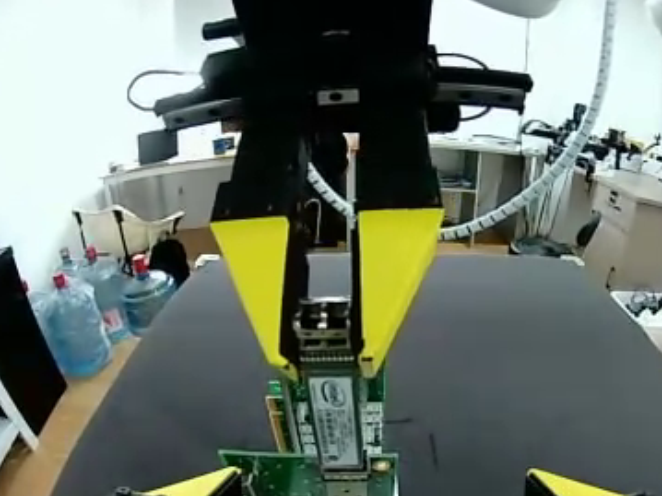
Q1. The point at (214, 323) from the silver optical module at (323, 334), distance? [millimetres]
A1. About 413 mm.

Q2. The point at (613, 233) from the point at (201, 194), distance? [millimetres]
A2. About 2947 mm.

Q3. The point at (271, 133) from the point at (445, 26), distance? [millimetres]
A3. About 3004 mm.

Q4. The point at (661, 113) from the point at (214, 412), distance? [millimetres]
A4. About 3744 mm.

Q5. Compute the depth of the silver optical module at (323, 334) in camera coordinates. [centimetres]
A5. Somewhere near 10.6 cm.

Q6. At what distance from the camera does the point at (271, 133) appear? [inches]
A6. Maybe 5.7 in.

